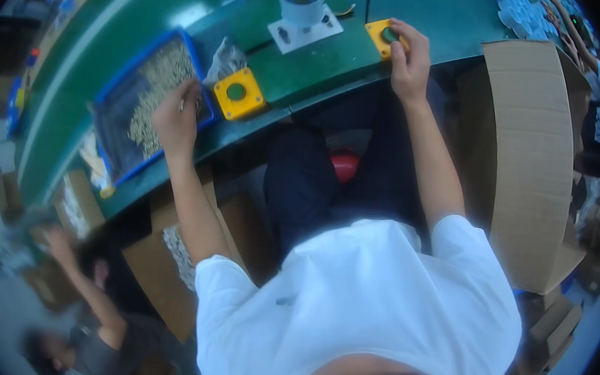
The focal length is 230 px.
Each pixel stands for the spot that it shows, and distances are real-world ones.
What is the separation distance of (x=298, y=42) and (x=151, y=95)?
32.2cm

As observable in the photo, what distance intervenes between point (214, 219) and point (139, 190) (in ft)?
0.710

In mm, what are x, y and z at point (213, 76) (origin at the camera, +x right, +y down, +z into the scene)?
(-148, -194, 333)

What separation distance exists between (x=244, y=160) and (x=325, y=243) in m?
0.804

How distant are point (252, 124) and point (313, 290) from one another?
0.962 ft

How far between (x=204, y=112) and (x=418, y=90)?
370mm

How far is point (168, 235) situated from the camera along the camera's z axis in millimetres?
900

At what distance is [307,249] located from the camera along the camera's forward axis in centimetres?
44.1

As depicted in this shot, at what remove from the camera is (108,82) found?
36.5 centimetres

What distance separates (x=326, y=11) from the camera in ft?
0.856

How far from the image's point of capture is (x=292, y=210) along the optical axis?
489 mm

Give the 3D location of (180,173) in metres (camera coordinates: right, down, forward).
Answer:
(-0.194, -0.024, 0.330)

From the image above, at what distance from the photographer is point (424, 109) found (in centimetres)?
32.6

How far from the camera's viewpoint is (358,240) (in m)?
0.399

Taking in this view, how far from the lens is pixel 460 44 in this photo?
0.312 metres

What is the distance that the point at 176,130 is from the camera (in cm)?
29.7

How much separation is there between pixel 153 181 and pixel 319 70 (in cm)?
41.1

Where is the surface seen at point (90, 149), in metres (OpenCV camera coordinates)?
(-0.555, -0.110, 0.393)
